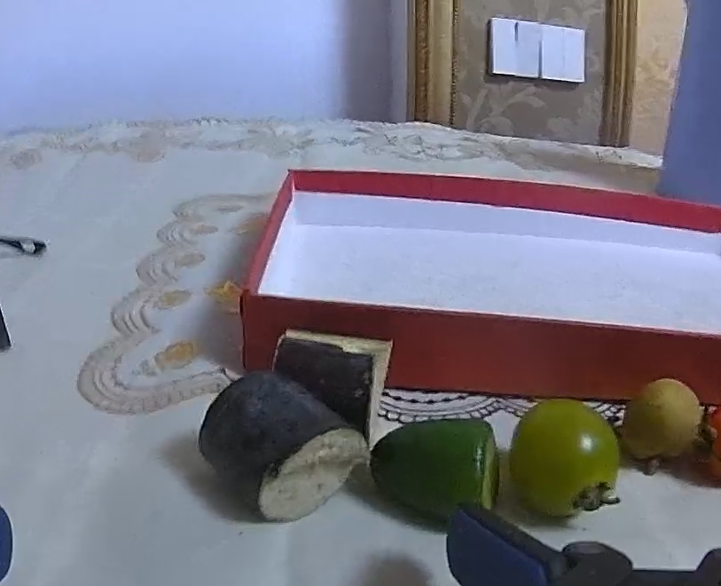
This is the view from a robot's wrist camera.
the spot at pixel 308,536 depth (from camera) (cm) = 17.4
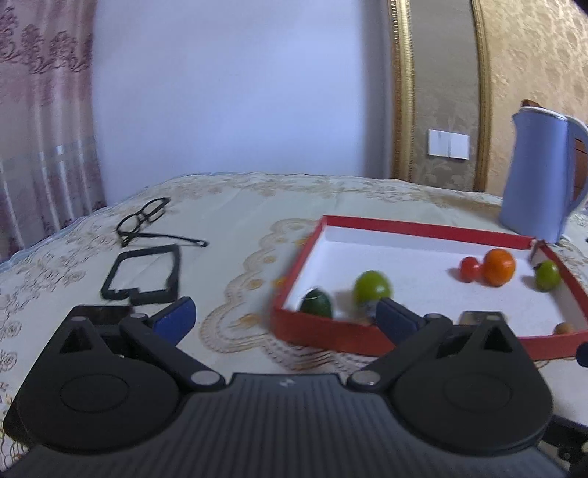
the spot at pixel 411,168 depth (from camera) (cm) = 85.6
